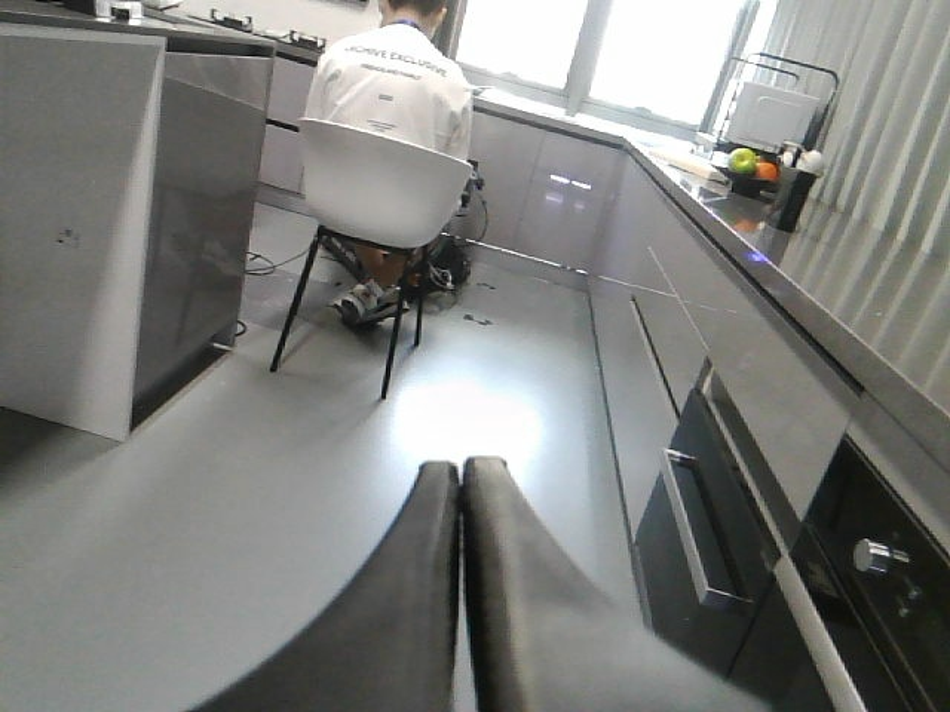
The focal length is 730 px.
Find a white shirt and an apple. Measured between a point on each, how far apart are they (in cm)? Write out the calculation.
White shirt: pixel (383, 80), depth ≈ 200.9 cm
Apple: pixel (744, 159), depth ≈ 220.3 cm
Difference across the image ≈ 107.3 cm
Depth difference = 220.3 - 200.9 = 19.4 cm
Straight-line distance = sqrt(difference across the image^2 + depth difference^2) = sqrt(107.3^2 + 19.4^2) = 109.0 cm
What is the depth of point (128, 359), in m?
1.664
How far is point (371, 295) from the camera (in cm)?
263.1
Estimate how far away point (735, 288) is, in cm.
138.2
